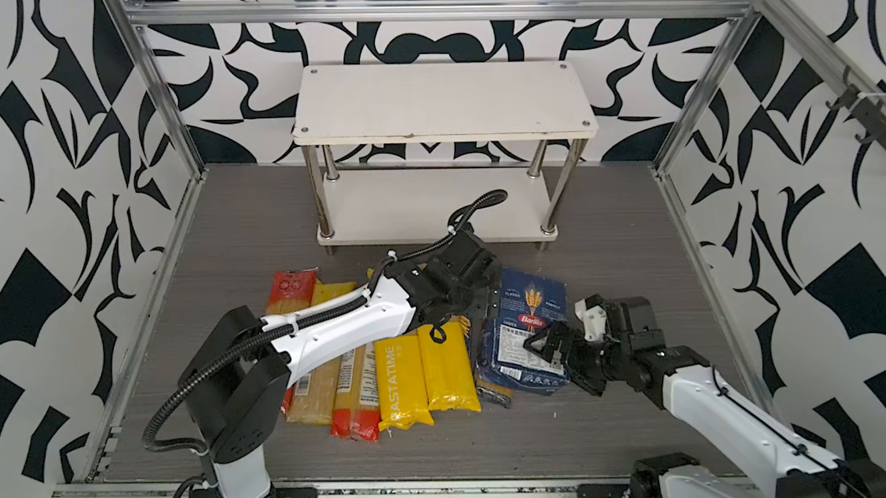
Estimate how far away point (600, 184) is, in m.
1.256
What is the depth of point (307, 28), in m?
0.994
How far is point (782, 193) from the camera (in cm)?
88.2
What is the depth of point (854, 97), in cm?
70.1
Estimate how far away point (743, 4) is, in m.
0.942
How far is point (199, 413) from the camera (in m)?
0.464
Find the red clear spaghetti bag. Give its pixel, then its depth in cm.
(356, 415), 81.4 cm
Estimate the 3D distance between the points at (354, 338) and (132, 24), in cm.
80.8
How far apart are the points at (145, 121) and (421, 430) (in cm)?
85.5
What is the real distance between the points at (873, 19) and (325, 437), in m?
1.053
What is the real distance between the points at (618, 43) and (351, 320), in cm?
84.6
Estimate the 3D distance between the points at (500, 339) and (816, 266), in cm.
51.1
